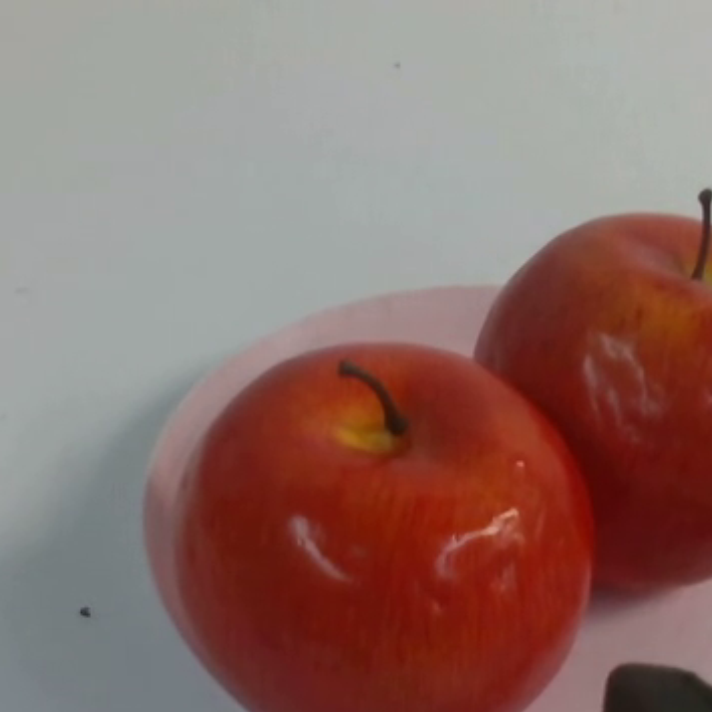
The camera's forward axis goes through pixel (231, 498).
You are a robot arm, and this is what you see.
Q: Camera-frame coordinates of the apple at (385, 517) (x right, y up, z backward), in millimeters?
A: (26, -3, -202)
